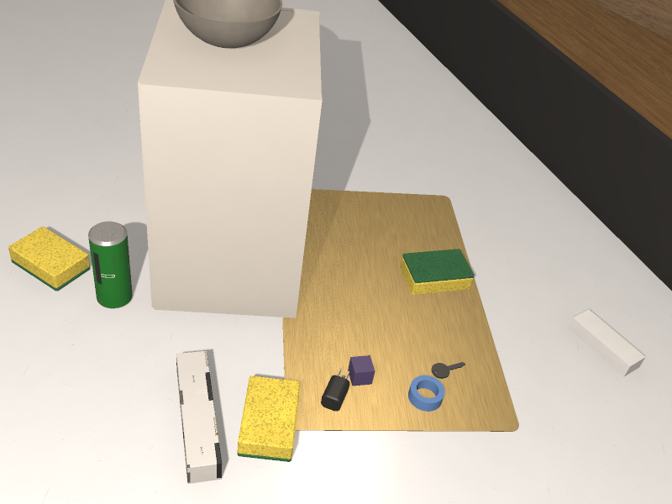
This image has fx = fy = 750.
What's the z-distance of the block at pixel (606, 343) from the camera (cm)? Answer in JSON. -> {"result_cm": 116.9}
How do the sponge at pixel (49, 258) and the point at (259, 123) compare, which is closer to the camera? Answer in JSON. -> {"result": "point at (259, 123)"}
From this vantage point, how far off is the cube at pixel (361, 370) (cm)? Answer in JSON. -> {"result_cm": 106.2}
